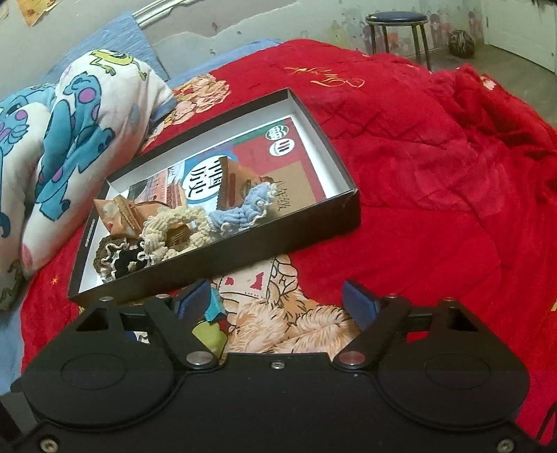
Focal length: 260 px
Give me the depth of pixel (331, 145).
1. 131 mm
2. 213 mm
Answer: 2
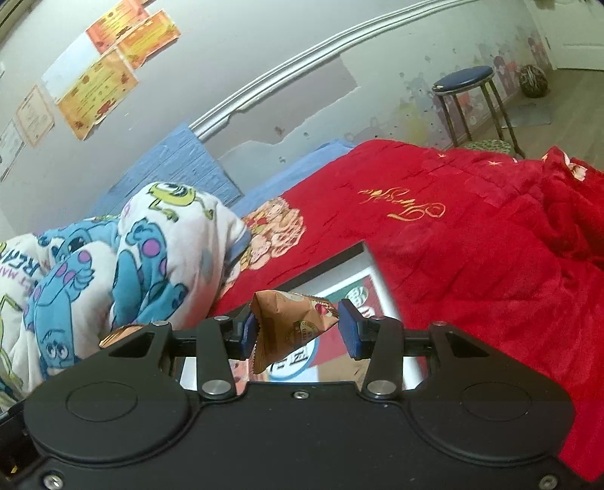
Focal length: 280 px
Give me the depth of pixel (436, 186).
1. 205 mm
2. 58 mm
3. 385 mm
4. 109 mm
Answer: 3
